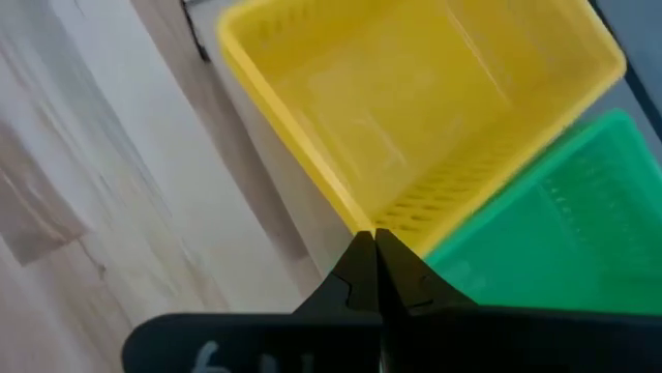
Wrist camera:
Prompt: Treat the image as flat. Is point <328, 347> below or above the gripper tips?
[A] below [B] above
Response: [A] below

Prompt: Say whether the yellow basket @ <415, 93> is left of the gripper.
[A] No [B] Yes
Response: [A] No

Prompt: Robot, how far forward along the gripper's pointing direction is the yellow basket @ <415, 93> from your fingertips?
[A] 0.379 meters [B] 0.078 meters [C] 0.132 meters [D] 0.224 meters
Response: [C] 0.132 meters

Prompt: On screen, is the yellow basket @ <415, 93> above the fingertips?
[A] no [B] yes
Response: [B] yes

